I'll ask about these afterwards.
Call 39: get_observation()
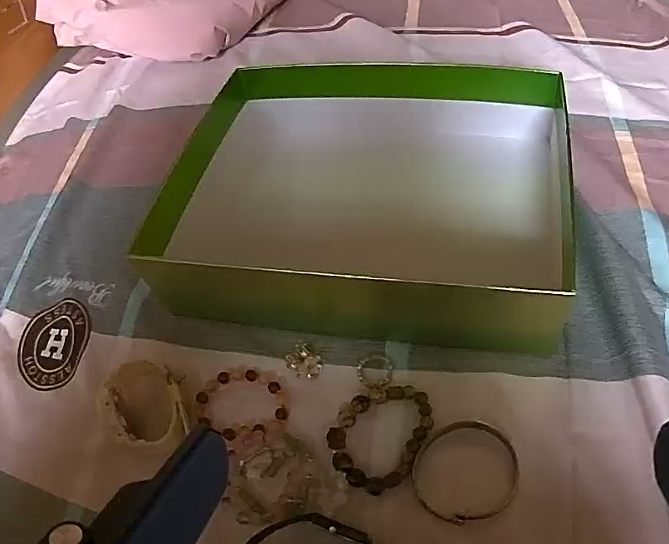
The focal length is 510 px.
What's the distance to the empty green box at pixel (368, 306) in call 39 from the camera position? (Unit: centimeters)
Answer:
28.7 cm
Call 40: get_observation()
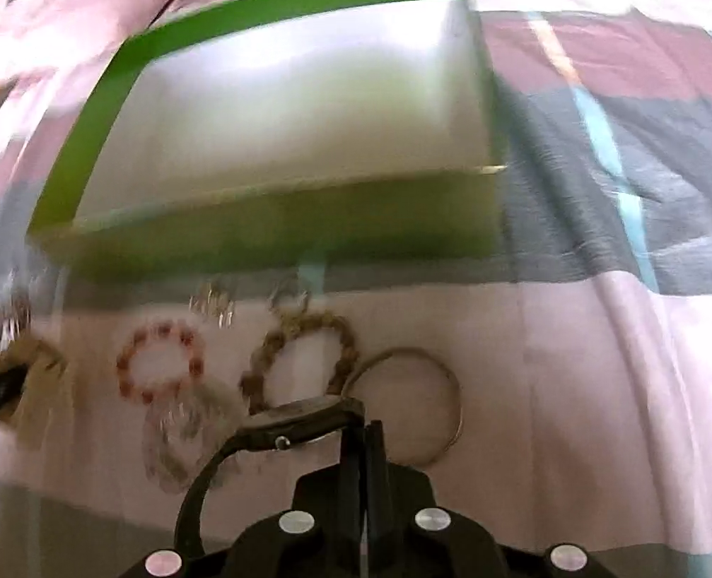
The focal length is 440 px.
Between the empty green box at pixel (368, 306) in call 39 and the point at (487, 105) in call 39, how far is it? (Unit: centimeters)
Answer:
20.5 cm
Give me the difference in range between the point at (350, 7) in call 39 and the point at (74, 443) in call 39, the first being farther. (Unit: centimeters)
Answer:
28.2 cm
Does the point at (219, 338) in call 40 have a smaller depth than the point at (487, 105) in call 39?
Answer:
yes
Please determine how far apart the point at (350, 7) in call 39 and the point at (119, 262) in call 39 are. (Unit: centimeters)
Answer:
43.2 cm
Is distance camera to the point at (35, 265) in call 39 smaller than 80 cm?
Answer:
yes
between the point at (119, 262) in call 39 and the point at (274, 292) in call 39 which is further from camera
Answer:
the point at (119, 262) in call 39
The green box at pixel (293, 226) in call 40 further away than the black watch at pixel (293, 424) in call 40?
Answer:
yes
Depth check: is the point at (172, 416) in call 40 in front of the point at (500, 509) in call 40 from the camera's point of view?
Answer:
no
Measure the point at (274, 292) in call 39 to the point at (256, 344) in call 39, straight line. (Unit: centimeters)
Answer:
5.6 cm
